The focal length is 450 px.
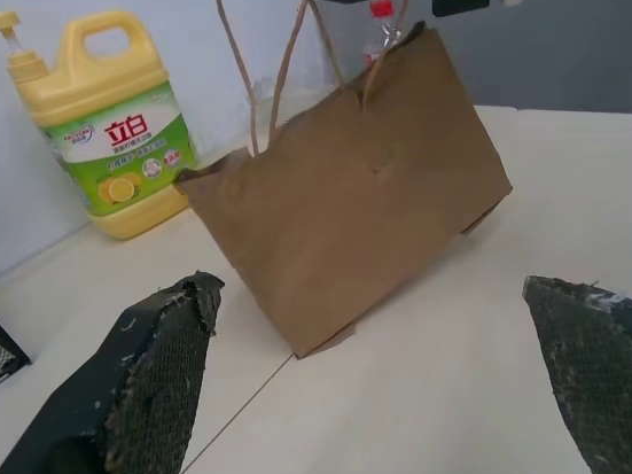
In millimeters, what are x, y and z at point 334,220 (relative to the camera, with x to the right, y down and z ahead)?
(13, -12, 324)

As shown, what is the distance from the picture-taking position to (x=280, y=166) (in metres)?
0.307

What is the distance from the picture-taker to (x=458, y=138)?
13.00 inches

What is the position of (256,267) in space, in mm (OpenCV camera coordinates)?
(-41, 21, 310)

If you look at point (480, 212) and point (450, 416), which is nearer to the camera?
point (450, 416)

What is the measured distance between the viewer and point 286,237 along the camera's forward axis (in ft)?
1.038

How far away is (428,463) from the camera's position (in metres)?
0.249

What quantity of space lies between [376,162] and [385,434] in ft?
0.600

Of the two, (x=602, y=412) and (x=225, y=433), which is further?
(x=225, y=433)

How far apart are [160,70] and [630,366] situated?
0.563 meters

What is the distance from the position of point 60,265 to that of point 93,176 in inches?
5.09

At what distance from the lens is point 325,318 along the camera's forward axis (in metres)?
0.336

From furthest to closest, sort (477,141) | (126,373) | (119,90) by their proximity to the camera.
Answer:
(119,90), (477,141), (126,373)

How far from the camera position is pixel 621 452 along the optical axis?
6.7 cm

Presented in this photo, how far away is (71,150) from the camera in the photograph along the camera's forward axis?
49.3 centimetres

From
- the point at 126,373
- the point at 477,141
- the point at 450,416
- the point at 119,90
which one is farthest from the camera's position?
the point at 119,90

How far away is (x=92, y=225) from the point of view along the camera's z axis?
63.5 cm

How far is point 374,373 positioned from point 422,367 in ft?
0.111

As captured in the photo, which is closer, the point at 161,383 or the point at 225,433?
the point at 161,383

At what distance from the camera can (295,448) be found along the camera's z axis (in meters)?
0.281

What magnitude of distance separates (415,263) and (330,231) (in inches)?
2.90

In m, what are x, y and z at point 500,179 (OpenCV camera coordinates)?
(0.144, -0.045, 0.346)

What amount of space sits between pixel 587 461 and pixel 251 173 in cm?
25.6
